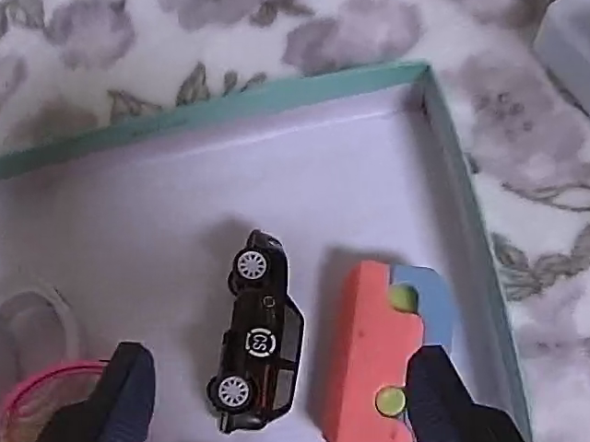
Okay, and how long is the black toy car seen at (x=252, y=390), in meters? 0.067 m, roughly.
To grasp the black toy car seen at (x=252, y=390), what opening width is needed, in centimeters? Around 2.6 cm across.
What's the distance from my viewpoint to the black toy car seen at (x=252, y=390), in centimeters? It's 18.2 cm away.
